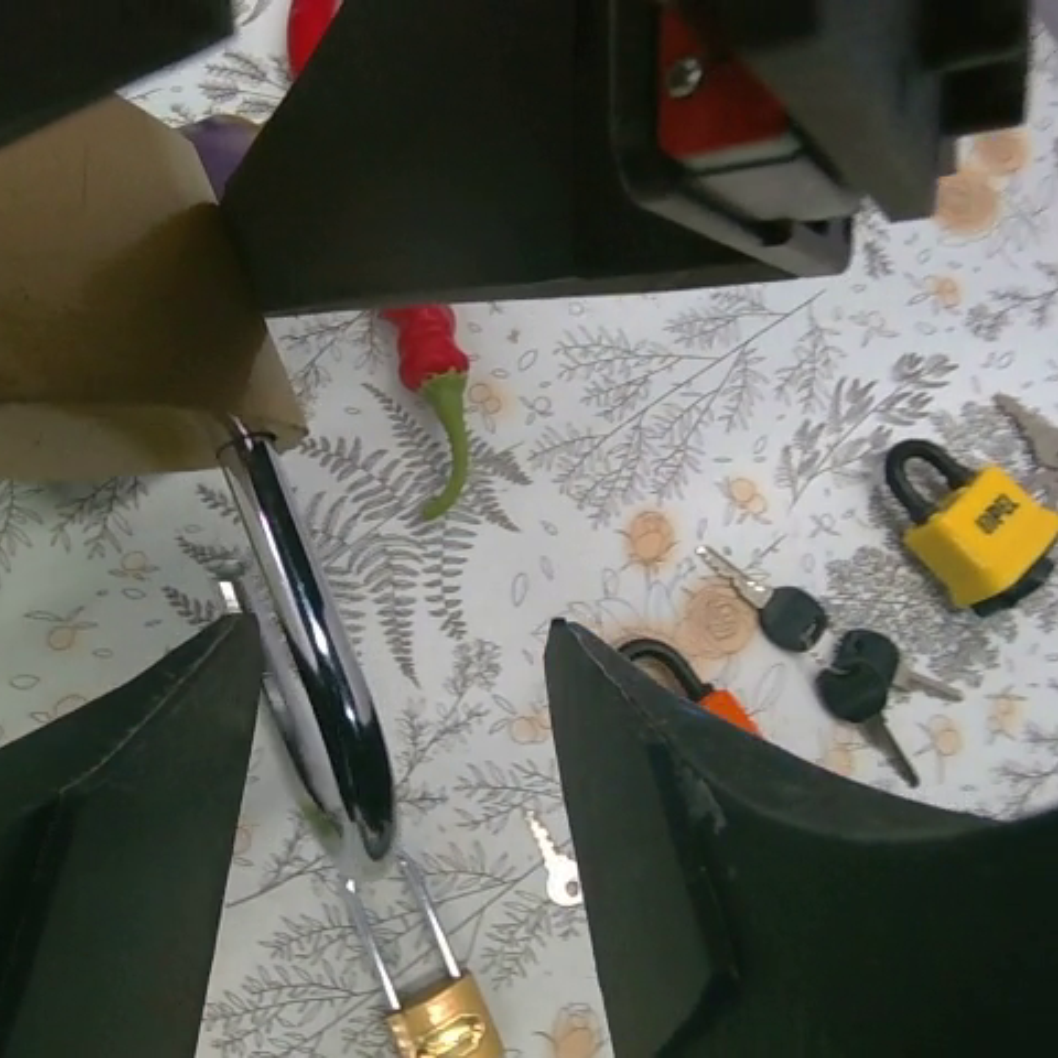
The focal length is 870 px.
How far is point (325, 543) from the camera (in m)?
0.304
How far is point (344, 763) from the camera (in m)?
0.137
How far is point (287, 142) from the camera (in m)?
0.116
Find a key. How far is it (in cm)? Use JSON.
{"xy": [792, 616], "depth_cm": 32.0}
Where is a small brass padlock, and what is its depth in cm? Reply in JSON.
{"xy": [444, 1019], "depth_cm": 26.3}
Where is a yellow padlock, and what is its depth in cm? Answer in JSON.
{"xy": [988, 534], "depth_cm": 31.6}
